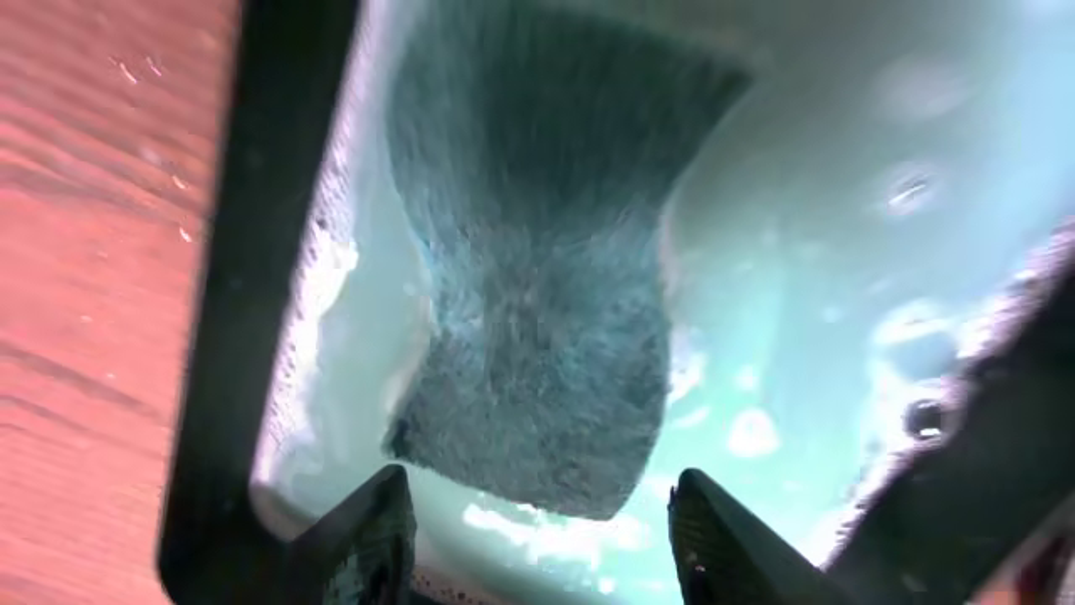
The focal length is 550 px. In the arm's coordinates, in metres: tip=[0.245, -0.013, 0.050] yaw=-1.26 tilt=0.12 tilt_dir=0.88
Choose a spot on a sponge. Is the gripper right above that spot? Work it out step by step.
Sponge: pixel (529, 320)
Going straight down, the gripper lands at: (545, 390)
Gap right in the picture ≈ -0.004 m
Gap up in the picture ≈ 0.017 m
Picture right, in the arm's axes = (cos(yaw), sin(yaw)) = (cos(-1.26), sin(-1.26)) = (0.306, -0.952)
Picture up, in the arm's axes = (-sin(yaw), cos(yaw)) = (0.952, 0.306)
Move = gap right × picture right + gap up × picture up = -0.004 × (0.306, -0.952) + 0.017 × (0.952, 0.306) = (0.015, 0.009) m
New position = tip + move = (0.245, -0.013) + (0.015, 0.009) = (0.260, -0.004) m
Length of the move = √(0.015² + 0.009²) = 0.017 m
Lined up (within 0.02 m)? 0.017 < 0.02, so yes
